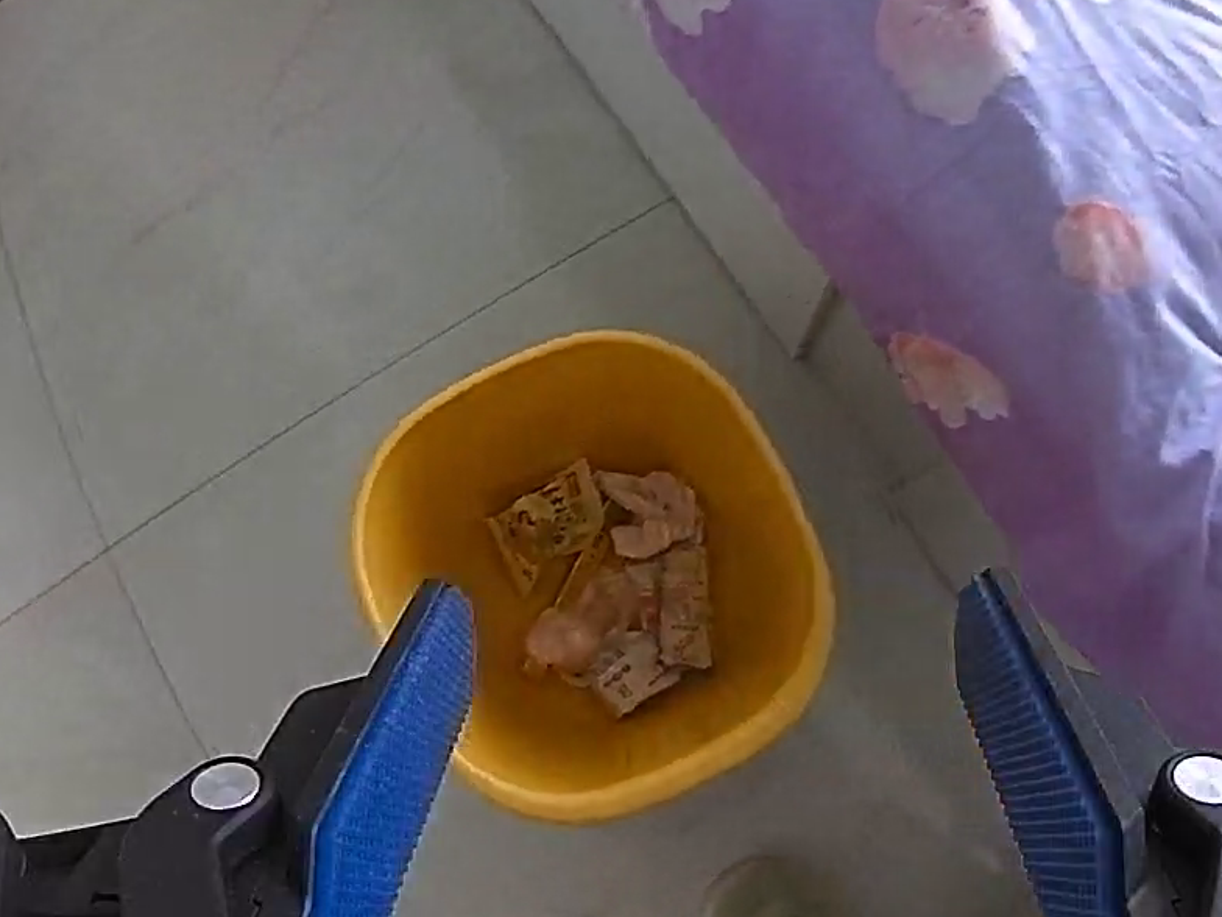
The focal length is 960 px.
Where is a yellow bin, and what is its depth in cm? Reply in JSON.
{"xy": [613, 398], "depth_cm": 53.8}
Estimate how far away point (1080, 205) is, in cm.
38.7
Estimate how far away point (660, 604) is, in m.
0.626
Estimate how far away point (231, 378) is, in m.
0.828
